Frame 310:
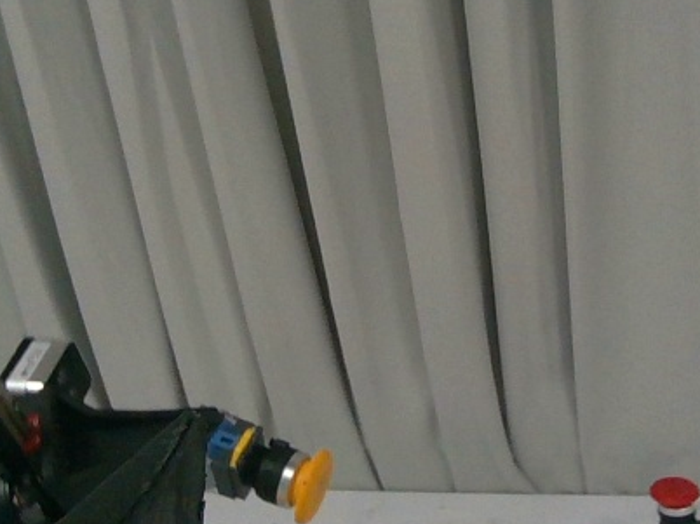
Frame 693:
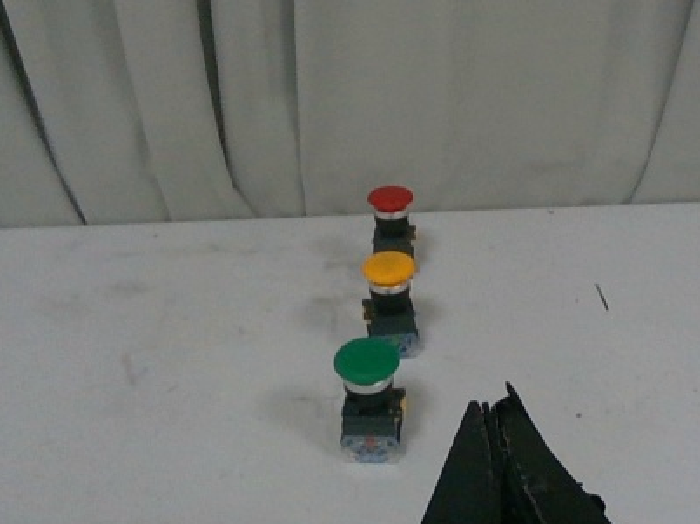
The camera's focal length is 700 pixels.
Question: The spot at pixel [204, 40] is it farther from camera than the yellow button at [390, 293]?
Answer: yes

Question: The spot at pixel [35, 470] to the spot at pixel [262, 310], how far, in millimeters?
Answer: 202

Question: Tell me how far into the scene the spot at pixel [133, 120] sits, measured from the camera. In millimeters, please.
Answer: 653

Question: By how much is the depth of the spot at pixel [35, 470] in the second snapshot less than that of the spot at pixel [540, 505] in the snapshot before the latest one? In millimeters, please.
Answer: 226

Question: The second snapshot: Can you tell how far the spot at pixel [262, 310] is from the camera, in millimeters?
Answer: 582

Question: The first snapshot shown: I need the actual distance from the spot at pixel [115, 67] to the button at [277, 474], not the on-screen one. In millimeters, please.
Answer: 517

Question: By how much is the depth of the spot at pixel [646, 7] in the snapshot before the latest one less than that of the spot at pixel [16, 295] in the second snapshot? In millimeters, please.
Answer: 119

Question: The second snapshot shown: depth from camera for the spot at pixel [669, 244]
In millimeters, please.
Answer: 622

